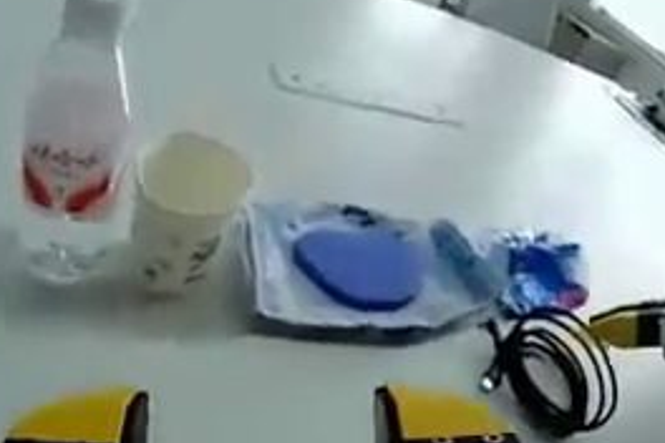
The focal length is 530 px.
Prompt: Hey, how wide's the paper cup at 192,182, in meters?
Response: 0.052 meters

